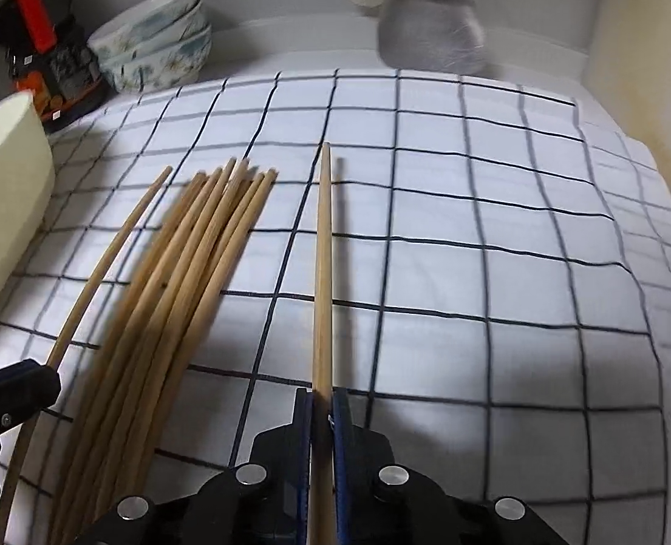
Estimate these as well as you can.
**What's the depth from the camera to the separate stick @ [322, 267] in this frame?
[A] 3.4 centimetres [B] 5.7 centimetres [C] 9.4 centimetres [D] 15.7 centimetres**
[D] 15.7 centimetres

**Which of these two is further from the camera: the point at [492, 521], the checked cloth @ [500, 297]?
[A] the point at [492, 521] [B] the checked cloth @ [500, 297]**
[B] the checked cloth @ [500, 297]

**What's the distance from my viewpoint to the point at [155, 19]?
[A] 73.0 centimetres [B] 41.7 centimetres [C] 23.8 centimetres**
[C] 23.8 centimetres

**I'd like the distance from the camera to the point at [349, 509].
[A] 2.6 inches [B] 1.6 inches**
[A] 2.6 inches

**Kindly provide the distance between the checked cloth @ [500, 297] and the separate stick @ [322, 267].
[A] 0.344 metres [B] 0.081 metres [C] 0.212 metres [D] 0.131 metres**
[B] 0.081 metres

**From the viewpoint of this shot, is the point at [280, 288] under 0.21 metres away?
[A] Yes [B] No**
[A] Yes

